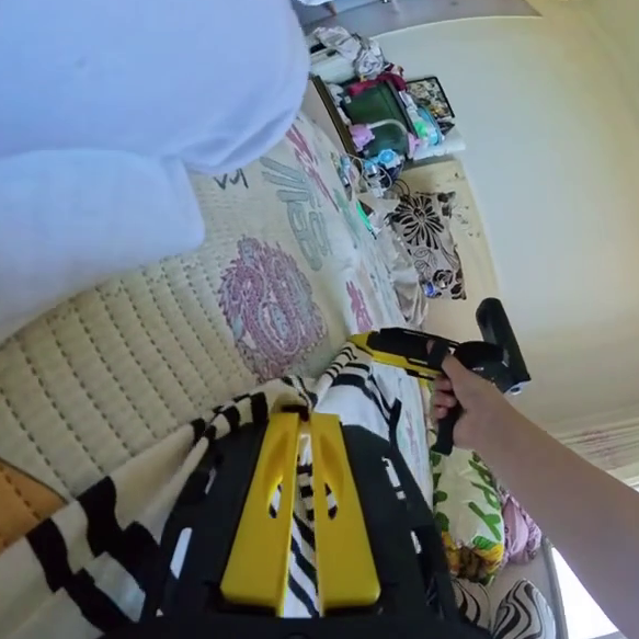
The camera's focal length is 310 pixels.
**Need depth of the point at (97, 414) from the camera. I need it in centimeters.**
The depth is 9.4 centimeters.

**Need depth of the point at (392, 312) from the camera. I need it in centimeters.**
The depth is 101.5 centimeters.

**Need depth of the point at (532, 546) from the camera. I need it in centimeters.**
The depth is 94.4 centimeters.

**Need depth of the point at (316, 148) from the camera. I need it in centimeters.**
The depth is 72.9 centimeters.

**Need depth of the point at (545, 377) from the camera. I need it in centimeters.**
The depth is 176.8 centimeters.

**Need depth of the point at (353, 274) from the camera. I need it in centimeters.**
The depth is 56.8 centimeters.

